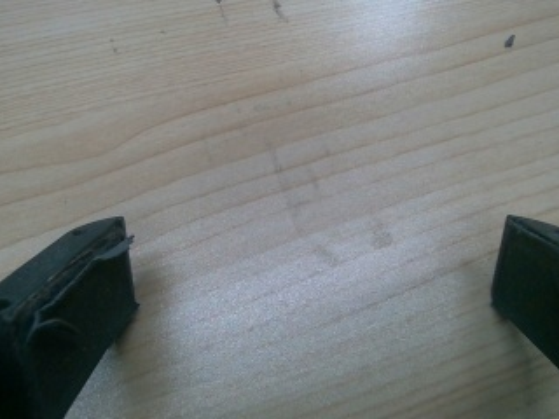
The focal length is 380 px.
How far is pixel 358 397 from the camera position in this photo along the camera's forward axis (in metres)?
0.093

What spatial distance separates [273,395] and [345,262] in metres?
0.039

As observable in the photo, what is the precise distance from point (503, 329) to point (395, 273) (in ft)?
0.102

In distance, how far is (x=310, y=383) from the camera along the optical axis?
93 mm

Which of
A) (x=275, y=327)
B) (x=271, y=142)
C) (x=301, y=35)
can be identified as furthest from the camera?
(x=301, y=35)

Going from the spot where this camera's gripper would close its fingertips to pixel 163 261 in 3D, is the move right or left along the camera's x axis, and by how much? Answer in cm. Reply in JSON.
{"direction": "left", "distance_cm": 4.0}

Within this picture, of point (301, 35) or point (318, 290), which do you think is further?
point (301, 35)

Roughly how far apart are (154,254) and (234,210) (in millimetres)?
26

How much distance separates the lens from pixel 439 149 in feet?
0.404

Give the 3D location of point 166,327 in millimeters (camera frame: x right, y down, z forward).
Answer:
(-29, 31, 98)

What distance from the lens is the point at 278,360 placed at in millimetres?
95

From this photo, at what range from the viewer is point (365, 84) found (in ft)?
0.436

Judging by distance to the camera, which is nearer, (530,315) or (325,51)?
(530,315)

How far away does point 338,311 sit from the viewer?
0.101 metres

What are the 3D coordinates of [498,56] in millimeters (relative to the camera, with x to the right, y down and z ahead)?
(81, -56, 140)

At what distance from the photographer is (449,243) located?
0.110 meters

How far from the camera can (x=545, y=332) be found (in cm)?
7.6

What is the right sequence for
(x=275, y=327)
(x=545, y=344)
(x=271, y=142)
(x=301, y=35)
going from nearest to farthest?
(x=545, y=344), (x=275, y=327), (x=271, y=142), (x=301, y=35)

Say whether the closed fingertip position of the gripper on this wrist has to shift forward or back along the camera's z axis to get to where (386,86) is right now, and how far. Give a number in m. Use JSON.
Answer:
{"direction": "forward", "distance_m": 0.019}

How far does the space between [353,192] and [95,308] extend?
7.6 cm

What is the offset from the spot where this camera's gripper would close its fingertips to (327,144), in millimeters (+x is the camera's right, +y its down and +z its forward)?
(8, -29, 9)

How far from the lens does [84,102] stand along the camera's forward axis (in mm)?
125

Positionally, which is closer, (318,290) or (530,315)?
(530,315)

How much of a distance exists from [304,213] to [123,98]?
73mm

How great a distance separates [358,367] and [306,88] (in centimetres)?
9.0

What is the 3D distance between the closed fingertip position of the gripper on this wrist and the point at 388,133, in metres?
0.044

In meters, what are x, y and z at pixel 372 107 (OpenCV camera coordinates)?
(0.032, -0.035, 0.129)
